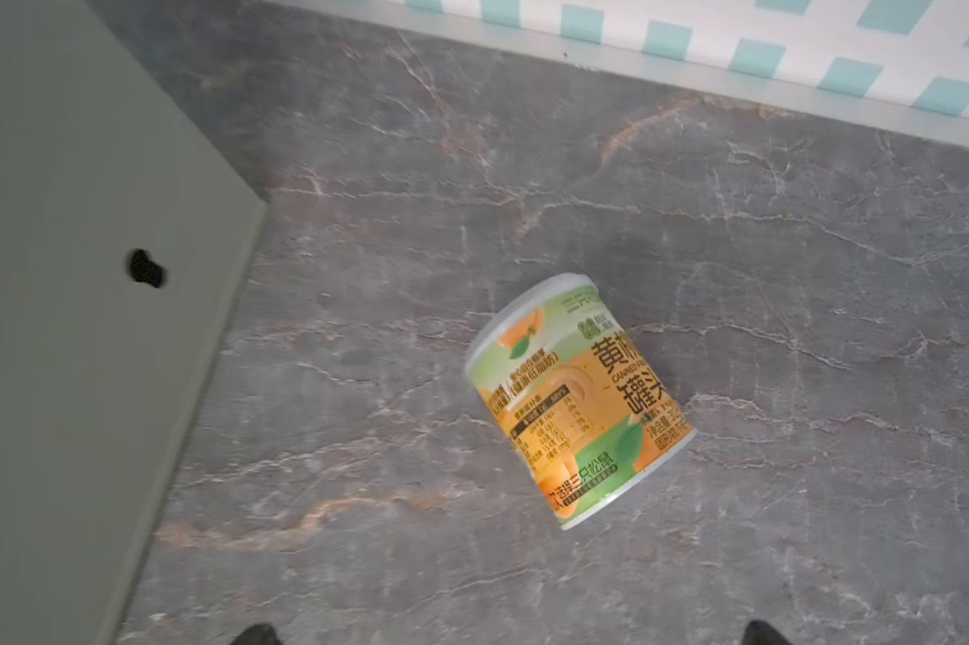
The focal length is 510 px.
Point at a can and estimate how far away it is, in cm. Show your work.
Location: (590, 418)
Edges: (508, 304), (633, 485)
Size in the image = sqrt((633 - 508)^2 + (485 - 304)^2) = 220 px
True size ≈ 8.9 cm
Depth = focal length * true size / size in the image = 510 * 8.9 / 220 = 20.6 cm
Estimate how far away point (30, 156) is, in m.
0.187
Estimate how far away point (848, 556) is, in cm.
25.9
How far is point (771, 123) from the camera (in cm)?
32.1
